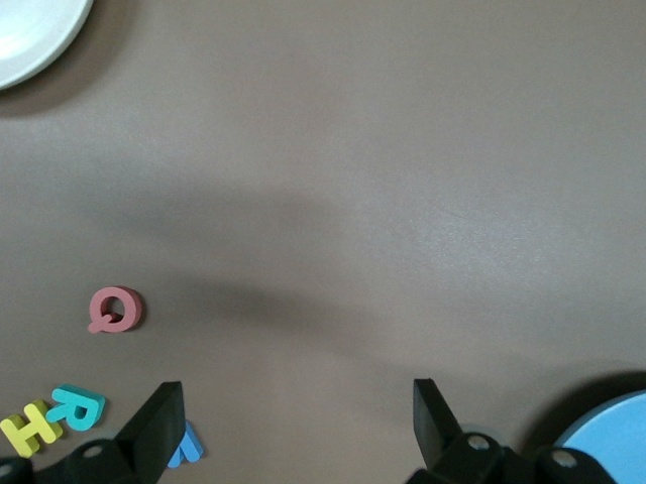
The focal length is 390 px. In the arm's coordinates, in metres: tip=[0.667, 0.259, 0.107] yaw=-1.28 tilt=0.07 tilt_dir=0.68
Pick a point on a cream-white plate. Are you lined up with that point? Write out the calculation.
Cream-white plate: pixel (38, 29)
Going straight down, the gripper lands at: (312, 320)
Offset right in the picture ≈ -0.179 m
Offset up in the picture ≈ 0.199 m
Picture right, in the arm's axes = (cos(yaw), sin(yaw)) = (cos(-1.28), sin(-1.28)) = (0.287, -0.958)
Picture up, in the arm's axes = (-sin(yaw), cos(yaw)) = (0.958, 0.287)
Move = offset right · picture right + offset up · picture up = -0.179 · (0.287, -0.958) + 0.199 · (0.958, 0.287) = (0.139, 0.229) m
Goal = tip + move = (0.667, 0.259) + (0.139, 0.229) = (0.806, 0.488) m
Length of the move = √(0.139² + 0.229²) = 0.268 m
Lined up (within 0.02 m)? 0.268 ≥ 0.02, so no
